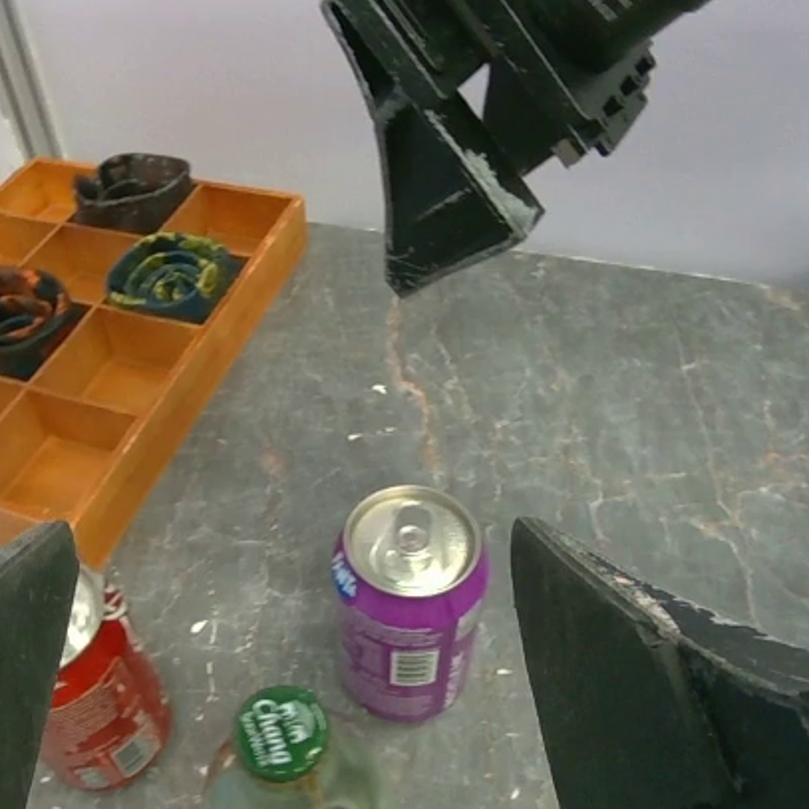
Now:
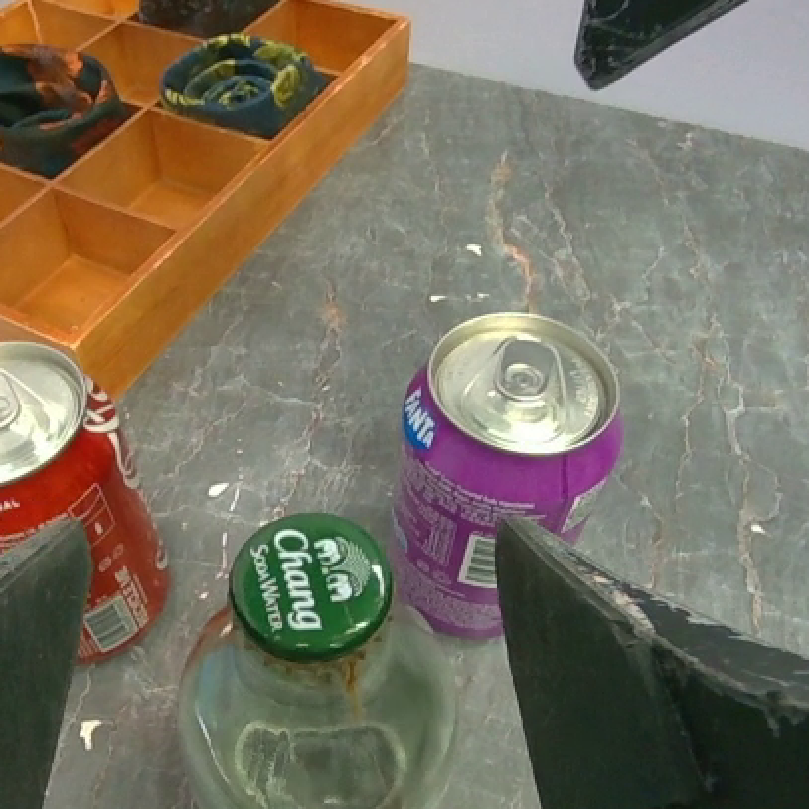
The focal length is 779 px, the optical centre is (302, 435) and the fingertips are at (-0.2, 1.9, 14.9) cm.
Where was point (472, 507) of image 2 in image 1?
[389, 635]
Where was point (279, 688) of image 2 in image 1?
[270, 798]
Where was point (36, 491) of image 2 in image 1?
[77, 672]
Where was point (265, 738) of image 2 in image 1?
out of view
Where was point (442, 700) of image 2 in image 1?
[379, 784]
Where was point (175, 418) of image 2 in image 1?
[155, 570]
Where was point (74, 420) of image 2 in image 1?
[96, 614]
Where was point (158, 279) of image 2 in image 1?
[128, 460]
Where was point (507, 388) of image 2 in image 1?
[401, 547]
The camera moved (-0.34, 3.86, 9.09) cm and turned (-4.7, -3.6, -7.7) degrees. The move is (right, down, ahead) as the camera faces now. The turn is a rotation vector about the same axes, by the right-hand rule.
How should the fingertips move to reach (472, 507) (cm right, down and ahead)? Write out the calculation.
Match in image 1: (389, 635)
Lens distortion: small
Corrected for the turn = (389, 635) rotated by (4.7, 3.6, 7.7) degrees = (414, 583)
Parallax in y = 583 − 507 = 76 px
Pixels from centre = 583 − 435 = 148 px
Depth = (focal length × move down − pixels from centre × move ahead) / parallax = (779 × 3.86 − 148 × 9.09) / 76 = (3006.94 − 1345.32) / 76 = 1661.62 / 76 = 21.9 cm
Right of the camera = (x − centre x) × depth / focal length = (472 − 302) × 21.9 / 779 = 4.8 cm
Down from the camera = (y − centre y) × depth / focal length = (507 − 435) × 21.9 / 779 = 2.0 cm
From the fingertips = (right, down, depth) − fingertips = (4.8, 2.0, 21.9) − (-0.2, 1.9, 14.9) = (5.0, 0.1, 7.0) cm
Between the fingers? no
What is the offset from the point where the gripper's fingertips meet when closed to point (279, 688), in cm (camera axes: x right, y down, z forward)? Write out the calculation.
Match in image 1: (270, 798)
Lens distortion: small, but the shift is too small to rely on once the turn is undone
Depth by eye ≈ 13.0 cm
Right of the camera = (x − centre x) × depth / focal length = (279 − 302) × 13.0 / 779 = -0.4 cm
Down from the camera = (y − centre y) × depth / focal length = (688 − 435) × 13.0 / 779 = 4.2 cm
From the fingertips = (right, down, depth) − fingertips = (-0.4, 4.2, 13.0) − (-0.2, 1.9, 14.9) = (-0.2, 2.3, -1.9) cm
Between the fingers? maybe
